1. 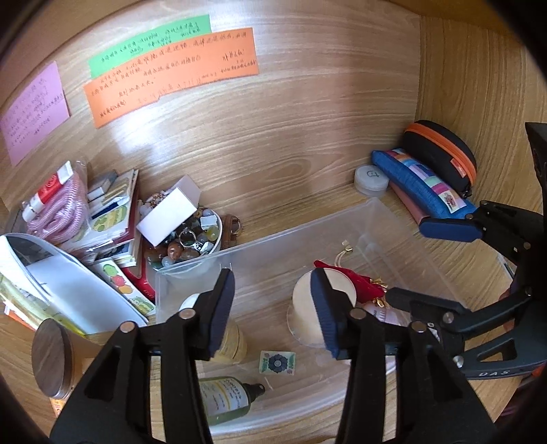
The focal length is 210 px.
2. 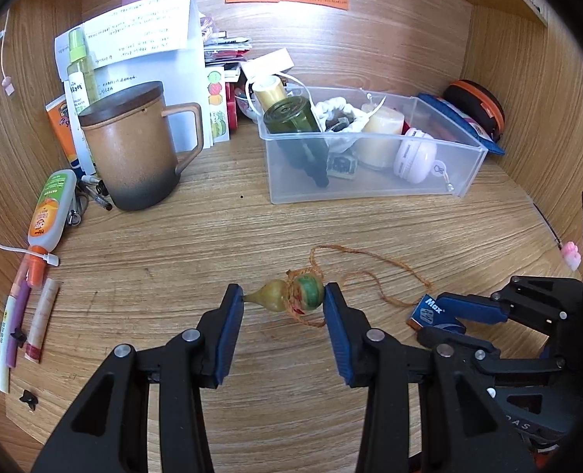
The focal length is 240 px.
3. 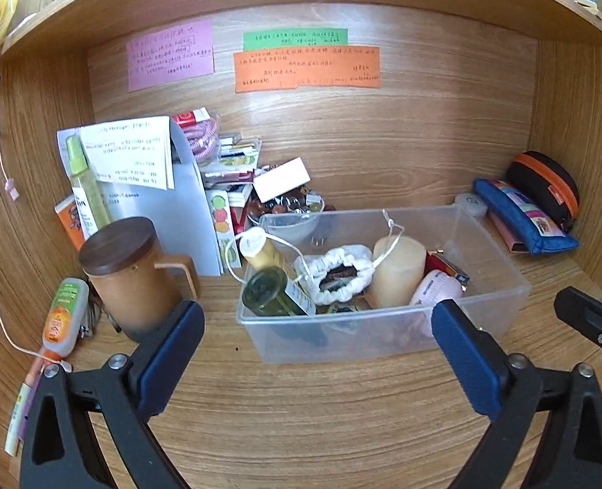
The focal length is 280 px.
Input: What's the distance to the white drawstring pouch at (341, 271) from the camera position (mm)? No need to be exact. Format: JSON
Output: {"result_mm": 258}
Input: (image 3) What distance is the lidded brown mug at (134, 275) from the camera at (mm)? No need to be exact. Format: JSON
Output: {"result_mm": 217}
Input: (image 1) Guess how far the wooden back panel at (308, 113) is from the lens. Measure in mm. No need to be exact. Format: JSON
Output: {"result_mm": 262}
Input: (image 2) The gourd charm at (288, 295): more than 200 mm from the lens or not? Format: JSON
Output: {"result": false}
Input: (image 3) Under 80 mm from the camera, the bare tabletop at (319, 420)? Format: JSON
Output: {"result": false}
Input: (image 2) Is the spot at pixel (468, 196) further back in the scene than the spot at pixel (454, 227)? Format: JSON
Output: {"result": true}
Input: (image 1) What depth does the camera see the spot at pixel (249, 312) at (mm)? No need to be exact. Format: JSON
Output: {"result_mm": 224}
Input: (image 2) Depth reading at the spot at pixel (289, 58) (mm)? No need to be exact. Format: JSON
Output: {"result_mm": 275}
